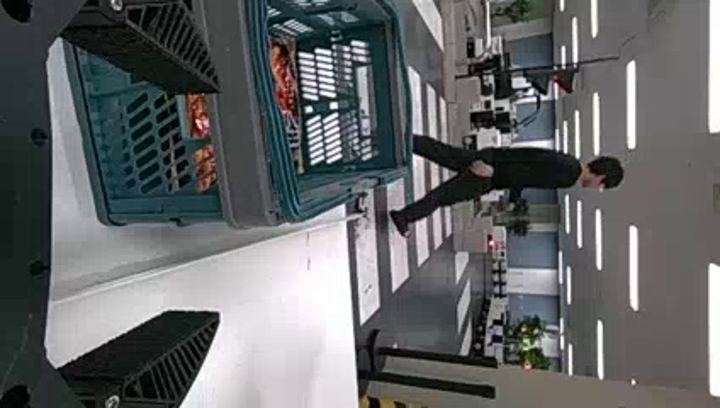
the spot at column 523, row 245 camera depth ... 12.19 m.
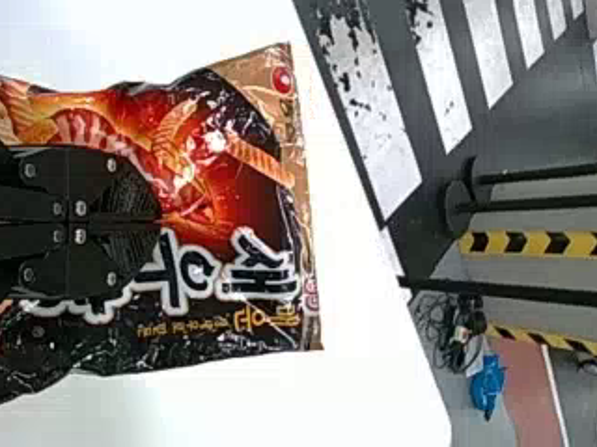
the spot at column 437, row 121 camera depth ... 2.22 m.
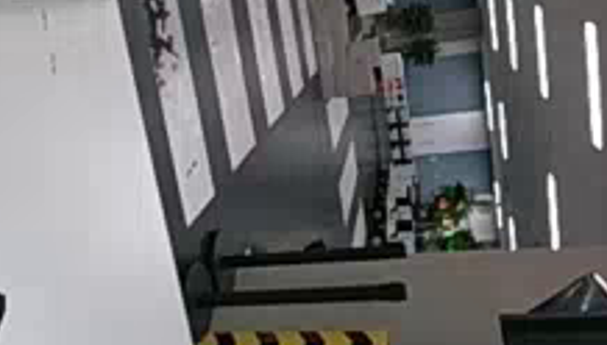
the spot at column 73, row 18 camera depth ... 0.51 m.
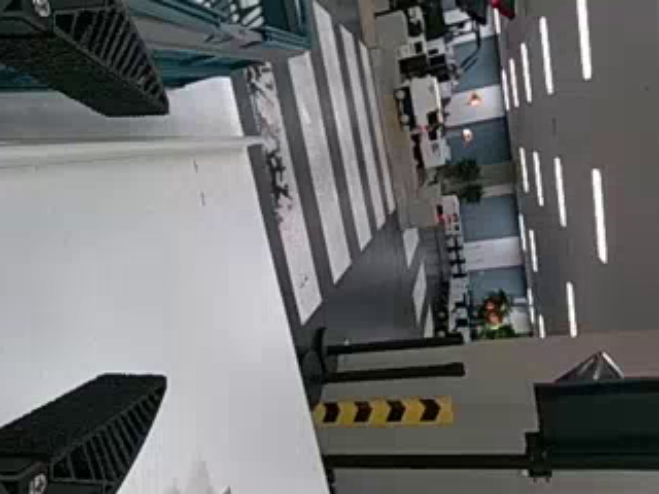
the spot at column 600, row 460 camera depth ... 1.40 m.
